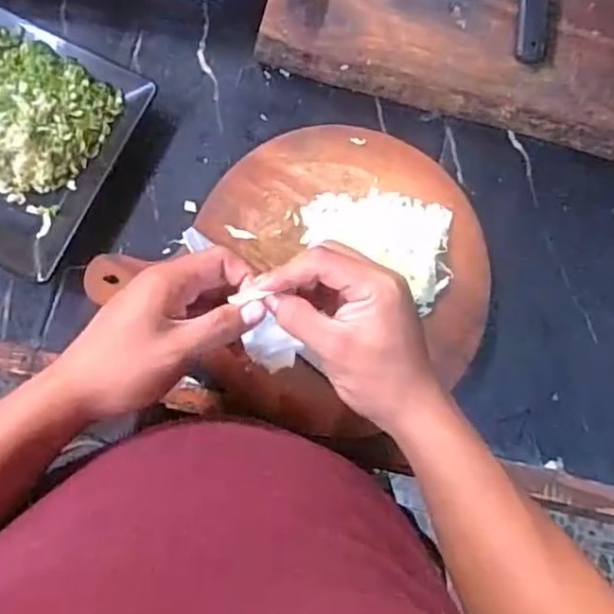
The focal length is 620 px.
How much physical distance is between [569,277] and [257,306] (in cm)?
31.2

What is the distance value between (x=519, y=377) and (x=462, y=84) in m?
0.262

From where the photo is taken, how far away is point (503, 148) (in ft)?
1.849

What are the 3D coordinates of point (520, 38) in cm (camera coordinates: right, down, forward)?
(19.3, -24.3, 53.2)

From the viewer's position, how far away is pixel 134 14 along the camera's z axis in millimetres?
534

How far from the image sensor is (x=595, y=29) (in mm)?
545

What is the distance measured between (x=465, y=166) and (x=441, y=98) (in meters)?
0.068

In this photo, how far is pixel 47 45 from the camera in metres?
0.510

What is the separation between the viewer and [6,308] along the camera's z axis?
1.670 ft

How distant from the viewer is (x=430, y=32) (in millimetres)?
531

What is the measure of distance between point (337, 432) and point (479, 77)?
1.086 ft

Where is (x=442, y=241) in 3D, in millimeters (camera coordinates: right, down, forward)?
(117, -59, 531)

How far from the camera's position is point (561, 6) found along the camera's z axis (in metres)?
0.549

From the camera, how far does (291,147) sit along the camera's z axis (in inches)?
20.95

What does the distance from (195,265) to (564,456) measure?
14.13 inches

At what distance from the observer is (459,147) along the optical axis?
1.844ft

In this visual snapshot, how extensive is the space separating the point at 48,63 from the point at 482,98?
382mm

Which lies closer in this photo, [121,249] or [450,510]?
[450,510]

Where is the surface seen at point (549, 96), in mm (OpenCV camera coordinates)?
(219, -191, 540)

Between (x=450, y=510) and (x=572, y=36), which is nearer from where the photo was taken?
(x=450, y=510)

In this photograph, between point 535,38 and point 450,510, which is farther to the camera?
point 535,38
